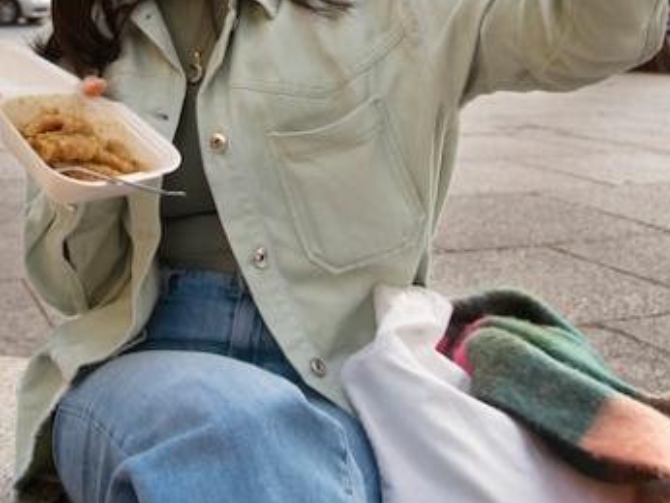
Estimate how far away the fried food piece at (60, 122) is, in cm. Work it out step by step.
Edge pixels: (20, 129), (91, 123)
Actual size ≈ 9.5 cm
Size in the image = √((91 - 20)² + (129 - 123)²) = 71 px
Focal length ≈ 1290 px
Distance from the camera = focal length × actual size / size in the image = 1290 × 9.5 / 71 = 172.6 cm
